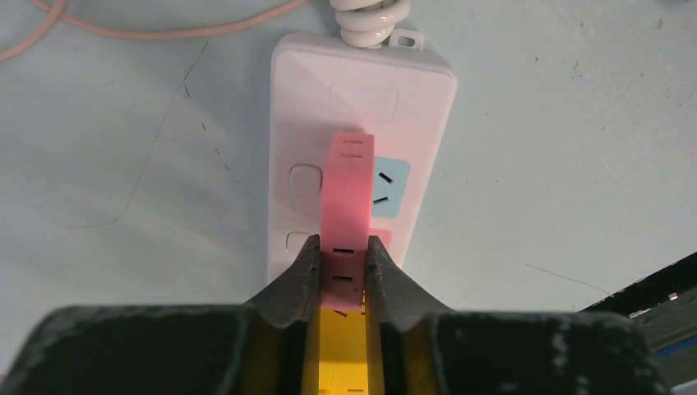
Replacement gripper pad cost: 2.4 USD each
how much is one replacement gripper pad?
One replacement gripper pad costs 2.4 USD.
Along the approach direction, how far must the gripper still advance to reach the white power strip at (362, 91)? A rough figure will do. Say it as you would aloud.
Five centimetres
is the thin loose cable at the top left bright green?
No, that cable is pink or peach coloured.
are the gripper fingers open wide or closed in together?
closed in together
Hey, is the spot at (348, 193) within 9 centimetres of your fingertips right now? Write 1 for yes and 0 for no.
1
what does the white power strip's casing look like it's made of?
It looks like smooth, hard plastic.
